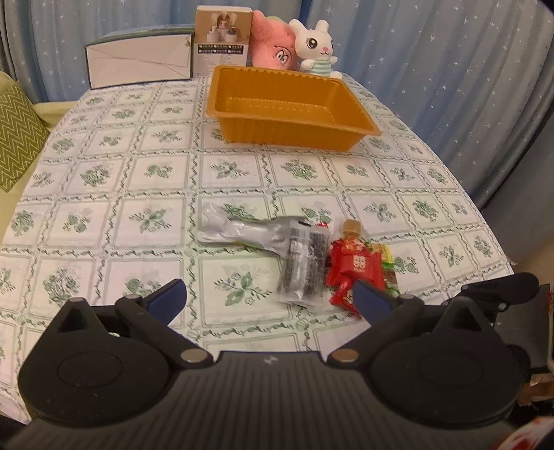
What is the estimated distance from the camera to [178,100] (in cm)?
46.3

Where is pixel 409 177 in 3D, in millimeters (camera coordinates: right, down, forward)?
(253, -75, 417)

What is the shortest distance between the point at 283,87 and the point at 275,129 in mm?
180

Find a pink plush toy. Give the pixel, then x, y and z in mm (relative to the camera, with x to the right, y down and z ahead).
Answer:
[273,45], at (7, -434, 542)

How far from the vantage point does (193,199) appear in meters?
0.308

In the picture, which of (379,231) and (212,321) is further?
(379,231)

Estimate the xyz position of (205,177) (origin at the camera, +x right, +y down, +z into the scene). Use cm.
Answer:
(-8.6, -5.5, 33.5)

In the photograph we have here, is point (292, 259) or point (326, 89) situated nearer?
point (292, 259)

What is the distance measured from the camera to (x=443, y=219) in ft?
1.174

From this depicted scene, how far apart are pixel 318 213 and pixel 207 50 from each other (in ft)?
1.585

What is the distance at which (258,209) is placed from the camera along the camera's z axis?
1.029 ft

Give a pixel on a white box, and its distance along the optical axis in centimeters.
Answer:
(138, 62), 46.7 centimeters

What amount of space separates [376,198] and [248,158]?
0.656 feet

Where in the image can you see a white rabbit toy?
[317,45]

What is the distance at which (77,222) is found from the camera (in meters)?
0.253

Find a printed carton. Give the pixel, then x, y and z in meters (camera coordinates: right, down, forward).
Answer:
(221, 37), at (-0.114, -0.425, 0.491)

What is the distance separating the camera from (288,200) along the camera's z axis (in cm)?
33.1

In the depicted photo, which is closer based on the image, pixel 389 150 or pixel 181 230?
pixel 181 230

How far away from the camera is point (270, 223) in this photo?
262 mm

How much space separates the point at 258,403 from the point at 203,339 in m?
0.184

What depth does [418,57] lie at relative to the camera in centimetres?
70.7
